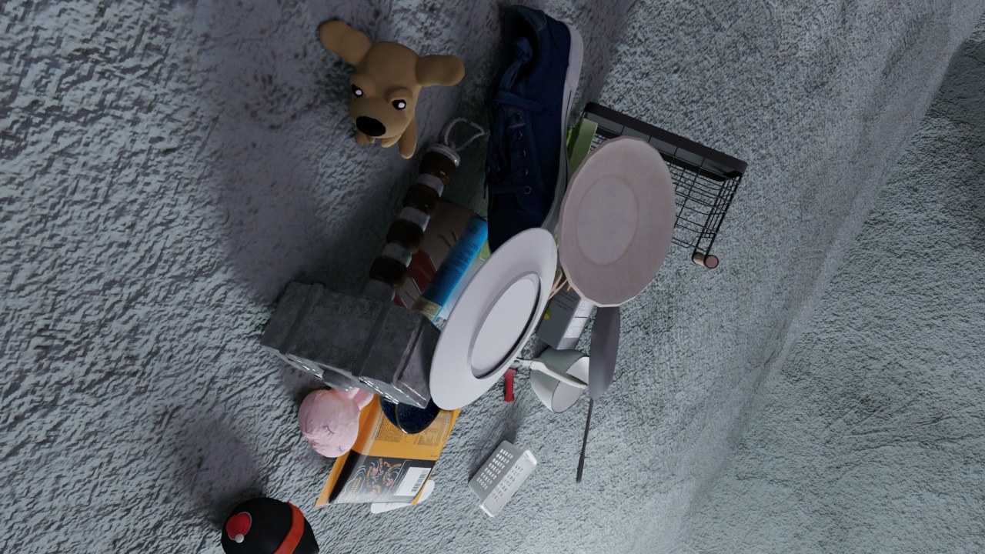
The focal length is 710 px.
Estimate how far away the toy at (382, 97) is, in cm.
66.4
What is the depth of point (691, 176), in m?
0.853
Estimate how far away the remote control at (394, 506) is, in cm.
107.0
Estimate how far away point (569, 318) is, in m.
1.132
